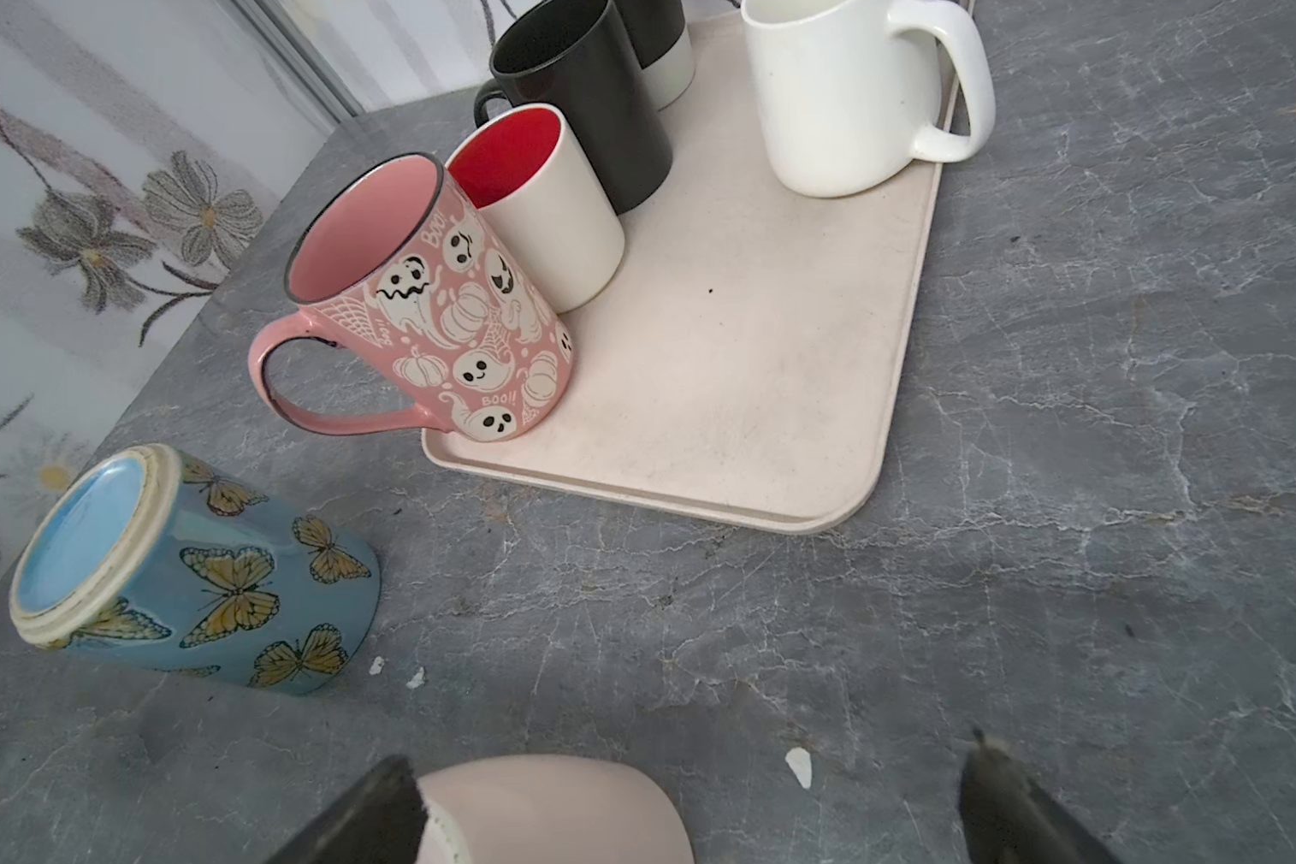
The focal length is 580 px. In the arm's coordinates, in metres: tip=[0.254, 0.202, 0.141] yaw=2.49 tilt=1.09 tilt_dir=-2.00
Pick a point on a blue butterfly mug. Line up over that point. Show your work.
Blue butterfly mug: at (171, 573)
Where the gripper would land: (832, 825)
Offset right in the picture ≈ -0.233 m
Offset up in the picture ≈ 0.084 m
Picture right, in the arm's axes = (cos(yaw), sin(yaw)) = (cos(2.49), sin(2.49)) = (-0.795, 0.606)
Picture up, in the arm's axes = (-sin(yaw), cos(yaw)) = (-0.606, -0.795)
Move = offset right × picture right + offset up × picture up = -0.233 × (-0.795, 0.606) + 0.084 × (-0.606, -0.795) = (0.134, -0.208) m
Target = tip + move = (0.254, 0.202) + (0.134, -0.208) = (0.388, -0.006) m
Length of the move = √(0.134² + (-0.208)²) = 0.247 m
Lined up before moving (within 0.02 m)? 0.247 ≥ 0.02, so no
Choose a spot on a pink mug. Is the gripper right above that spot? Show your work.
Pink mug: at (405, 284)
Where the gripper would land: (832, 825)
Offset right in the picture ≈ -0.130 m
Offset up in the picture ≈ 0.182 m
Picture right, in the arm's axes = (cos(yaw), sin(yaw)) = (cos(2.49), sin(2.49)) = (-0.795, 0.606)
Picture up, in the arm's axes = (-sin(yaw), cos(yaw)) = (-0.606, -0.795)
Move = offset right × picture right + offset up × picture up = -0.130 × (-0.795, 0.606) + 0.182 × (-0.606, -0.795) = (-0.007, -0.223) m
Target = tip + move = (0.254, 0.202) + (-0.007, -0.223) = (0.247, -0.021) m
Length of the move = √((-0.007)² + (-0.223)²) = 0.223 m
Lined up (within 0.02 m)? 0.223 ≥ 0.02, so no
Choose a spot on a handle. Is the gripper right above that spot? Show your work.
Handle: at (935, 17)
Where the gripper would land: (832, 825)
Offset right in the picture ≈ 0.098 m
Offset up in the picture ≈ 0.269 m
Picture right, in the arm's axes = (cos(yaw), sin(yaw)) = (cos(2.49), sin(2.49)) = (-0.795, 0.606)
Picture up, in the arm's axes = (-sin(yaw), cos(yaw)) = (-0.606, -0.795)
Move = offset right × picture right + offset up × picture up = 0.098 × (-0.795, 0.606) + 0.269 × (-0.606, -0.795) = (-0.241, -0.154) m
Target = tip + move = (0.254, 0.202) + (-0.241, -0.154) = (0.013, 0.048) m
Length of the move = √((-0.241)² + (-0.154)²) = 0.286 m
Lined up (within 0.02 m)? 0.286 ≥ 0.02, so no
